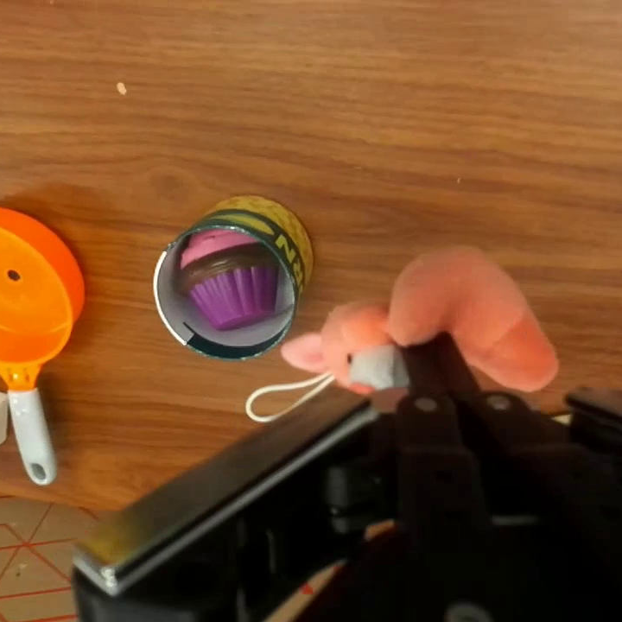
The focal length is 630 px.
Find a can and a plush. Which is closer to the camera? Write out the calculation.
Can: pixel (248, 214), depth ≈ 28.4 cm
Plush: pixel (455, 296), depth ≈ 16.7 cm
Comparison: 16.7 < 28.4
Closer to the camera: plush
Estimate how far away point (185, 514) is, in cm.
9.3
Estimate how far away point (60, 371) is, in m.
0.374
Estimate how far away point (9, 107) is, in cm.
31.7
